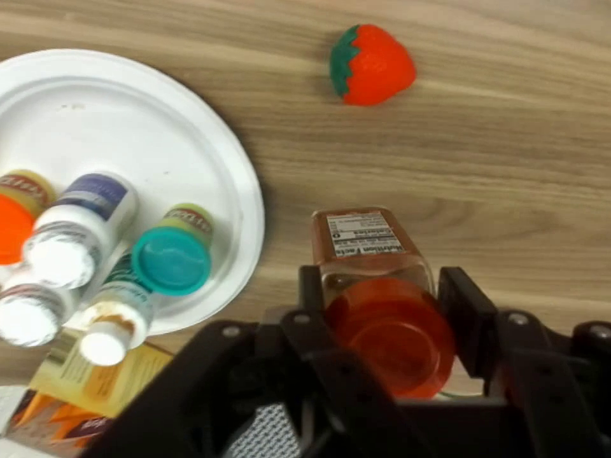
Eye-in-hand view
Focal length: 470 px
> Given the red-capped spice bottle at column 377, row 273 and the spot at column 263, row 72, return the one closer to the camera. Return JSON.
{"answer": "red-capped spice bottle at column 377, row 273"}
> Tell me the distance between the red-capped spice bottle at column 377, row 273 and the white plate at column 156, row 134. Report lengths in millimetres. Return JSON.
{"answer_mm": 206}
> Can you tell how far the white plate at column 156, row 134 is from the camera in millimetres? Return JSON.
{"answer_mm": 314}
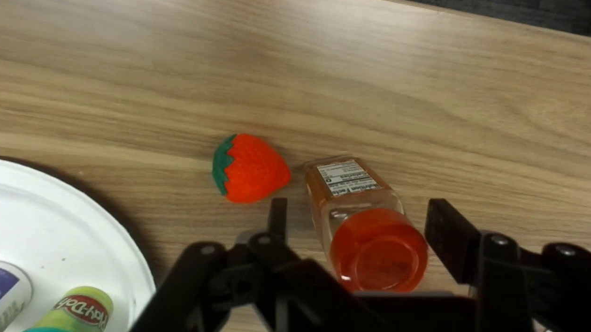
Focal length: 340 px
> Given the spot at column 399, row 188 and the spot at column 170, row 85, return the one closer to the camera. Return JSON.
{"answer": "spot at column 170, row 85"}
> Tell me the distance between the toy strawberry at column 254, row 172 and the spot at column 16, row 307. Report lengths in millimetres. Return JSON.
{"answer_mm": 197}
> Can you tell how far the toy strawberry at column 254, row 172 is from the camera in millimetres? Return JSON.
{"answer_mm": 204}
